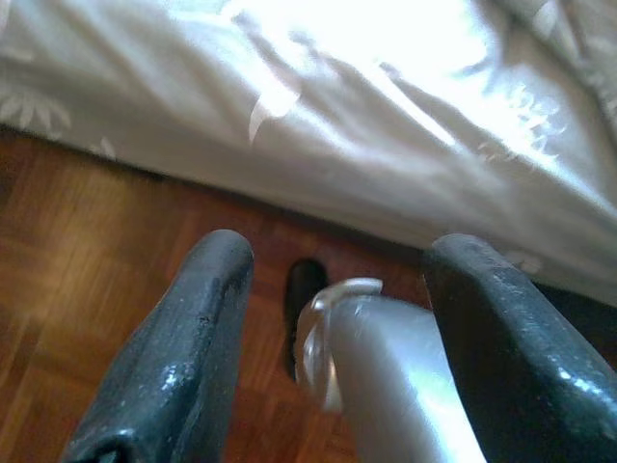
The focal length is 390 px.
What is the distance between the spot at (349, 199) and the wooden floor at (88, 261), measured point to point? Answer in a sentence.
Taking depth into account, the spot at (349, 199) and the wooden floor at (88, 261) are 21.6 inches apart.
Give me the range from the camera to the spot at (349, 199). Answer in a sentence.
The spot at (349, 199) sits 10.9 inches from the camera.
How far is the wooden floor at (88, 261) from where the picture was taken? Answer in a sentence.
From the viewpoint of this photo, the wooden floor at (88, 261) is 25.3 inches away.
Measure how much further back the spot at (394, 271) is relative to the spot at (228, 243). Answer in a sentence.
How much farther the spot at (394, 271) is than the spot at (228, 243) from the camera: 22.7 inches.
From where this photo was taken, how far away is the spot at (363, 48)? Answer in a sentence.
The distance between the lens and the spot at (363, 48) is 9.2 inches.
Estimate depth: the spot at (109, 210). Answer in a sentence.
The distance between the lens and the spot at (109, 210) is 25.3 inches.
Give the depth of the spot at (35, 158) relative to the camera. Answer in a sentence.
The scene depth at the spot at (35, 158) is 25.1 inches.
